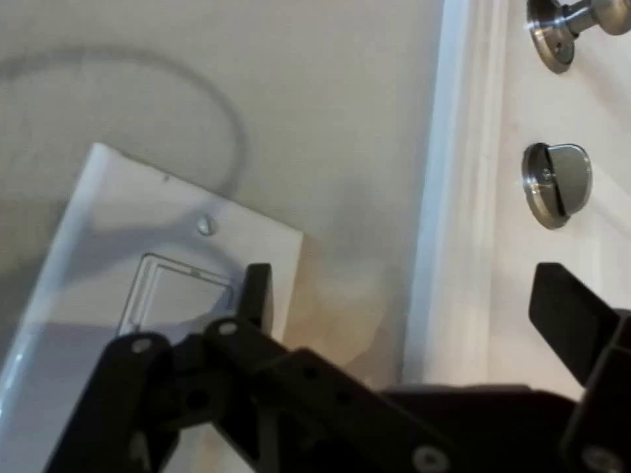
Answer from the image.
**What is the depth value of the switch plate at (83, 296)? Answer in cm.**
approx. 13.3 cm

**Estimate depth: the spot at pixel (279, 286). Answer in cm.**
approx. 17.3 cm

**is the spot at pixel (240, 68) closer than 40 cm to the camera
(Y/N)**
Y

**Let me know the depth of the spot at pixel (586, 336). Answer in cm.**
approx. 13.0 cm

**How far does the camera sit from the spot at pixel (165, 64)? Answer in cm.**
approx. 16.6 cm

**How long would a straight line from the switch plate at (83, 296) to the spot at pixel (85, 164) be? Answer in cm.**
approx. 4.0 cm

